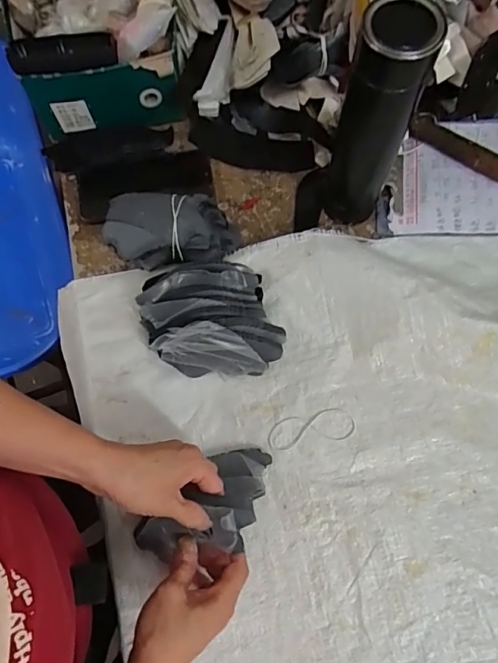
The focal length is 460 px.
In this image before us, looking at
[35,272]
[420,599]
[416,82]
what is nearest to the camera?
[416,82]

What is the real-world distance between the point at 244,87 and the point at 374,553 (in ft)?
1.826

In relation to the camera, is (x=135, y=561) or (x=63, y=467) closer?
(x=63, y=467)

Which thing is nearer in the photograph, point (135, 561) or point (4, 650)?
point (4, 650)

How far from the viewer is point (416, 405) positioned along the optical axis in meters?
0.492

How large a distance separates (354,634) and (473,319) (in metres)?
0.337

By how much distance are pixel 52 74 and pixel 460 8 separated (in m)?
0.452

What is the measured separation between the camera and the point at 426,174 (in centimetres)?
57.8

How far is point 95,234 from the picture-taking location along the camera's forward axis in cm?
56.5

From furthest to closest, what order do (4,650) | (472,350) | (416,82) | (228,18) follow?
(228,18), (472,350), (416,82), (4,650)

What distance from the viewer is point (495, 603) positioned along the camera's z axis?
42.6 centimetres

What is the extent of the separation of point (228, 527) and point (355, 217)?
0.382m

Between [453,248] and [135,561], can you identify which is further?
[453,248]

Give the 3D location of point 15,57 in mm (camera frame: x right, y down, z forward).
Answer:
(-242, -281, 503)

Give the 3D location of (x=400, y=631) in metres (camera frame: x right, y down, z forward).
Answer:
(0.146, 0.290, 0.420)

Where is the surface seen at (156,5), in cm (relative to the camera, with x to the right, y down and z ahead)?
(-10.4, -36.3, 55.2)

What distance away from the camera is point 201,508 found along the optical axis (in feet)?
1.230

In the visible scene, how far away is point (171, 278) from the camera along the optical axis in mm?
492

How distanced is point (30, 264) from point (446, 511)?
0.760 metres

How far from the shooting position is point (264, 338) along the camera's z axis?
1.575ft

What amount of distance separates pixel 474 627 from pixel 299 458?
22.8cm

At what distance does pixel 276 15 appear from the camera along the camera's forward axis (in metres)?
0.623

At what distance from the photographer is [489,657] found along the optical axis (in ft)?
1.352
